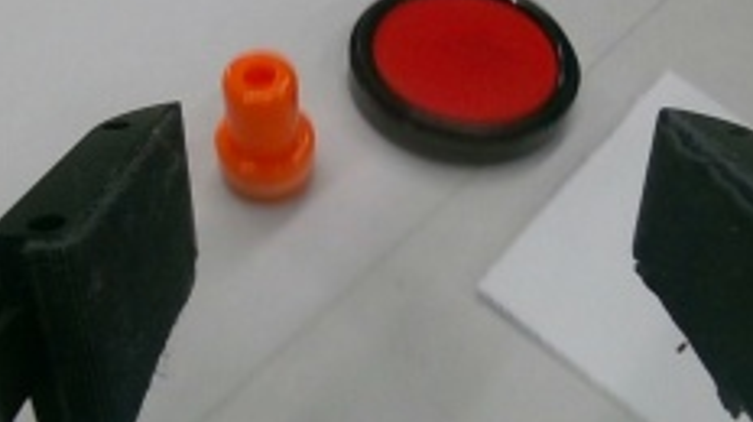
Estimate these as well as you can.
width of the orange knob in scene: 2.3 cm.
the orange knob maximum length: 3.8 cm.
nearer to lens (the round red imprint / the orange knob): The orange knob.
